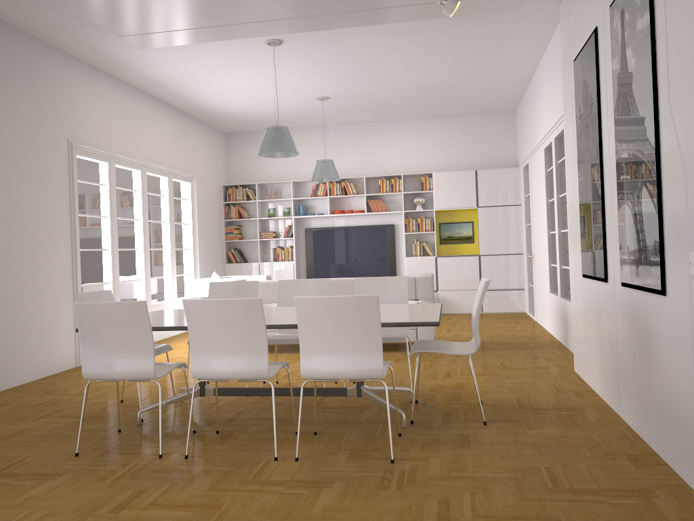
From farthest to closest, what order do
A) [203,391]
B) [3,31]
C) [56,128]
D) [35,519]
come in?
[56,128] > [3,31] > [203,391] > [35,519]

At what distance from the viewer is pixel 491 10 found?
5525 mm

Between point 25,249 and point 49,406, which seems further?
point 25,249

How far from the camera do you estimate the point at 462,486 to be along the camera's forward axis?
2.92 metres

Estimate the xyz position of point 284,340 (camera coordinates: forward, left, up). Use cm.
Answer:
(492, 51, -76)

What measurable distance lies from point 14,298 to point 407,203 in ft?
22.2

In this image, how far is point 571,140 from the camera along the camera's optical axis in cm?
518

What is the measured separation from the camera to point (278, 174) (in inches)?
447

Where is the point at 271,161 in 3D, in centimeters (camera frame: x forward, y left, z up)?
(1137, 143, 164)

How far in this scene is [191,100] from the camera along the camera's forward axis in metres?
8.95

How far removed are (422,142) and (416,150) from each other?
18cm

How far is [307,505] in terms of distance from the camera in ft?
9.13

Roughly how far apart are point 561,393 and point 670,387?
1.69 m

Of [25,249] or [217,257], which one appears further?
[217,257]

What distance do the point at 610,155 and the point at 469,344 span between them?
63.0 inches

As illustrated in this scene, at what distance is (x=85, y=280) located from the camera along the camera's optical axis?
6.96 metres

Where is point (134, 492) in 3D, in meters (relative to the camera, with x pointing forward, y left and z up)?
(3.01, 1.06, -1.22)

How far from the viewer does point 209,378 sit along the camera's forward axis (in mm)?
3503

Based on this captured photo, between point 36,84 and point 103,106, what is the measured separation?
3.95 ft

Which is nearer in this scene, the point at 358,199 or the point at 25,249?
the point at 25,249

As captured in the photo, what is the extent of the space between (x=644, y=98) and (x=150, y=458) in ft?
11.2

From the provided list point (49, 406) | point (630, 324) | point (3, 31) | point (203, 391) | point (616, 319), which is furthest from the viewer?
point (3, 31)

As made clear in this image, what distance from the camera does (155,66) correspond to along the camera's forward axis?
24.0ft
